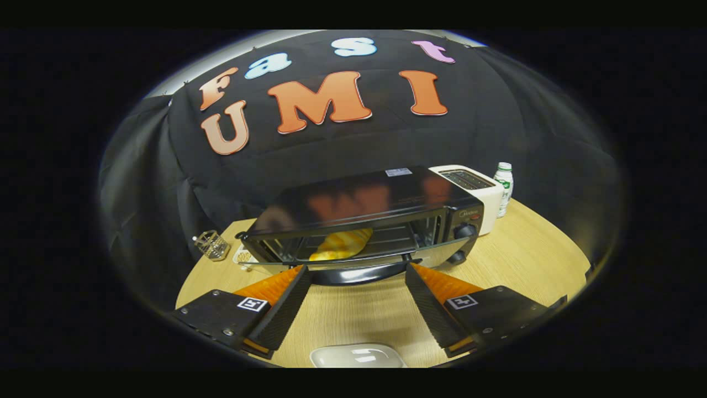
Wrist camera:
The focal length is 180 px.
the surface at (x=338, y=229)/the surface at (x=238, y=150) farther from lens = the surface at (x=238, y=150)
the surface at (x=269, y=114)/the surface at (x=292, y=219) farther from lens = the surface at (x=269, y=114)
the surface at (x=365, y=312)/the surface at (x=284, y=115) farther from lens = the surface at (x=284, y=115)
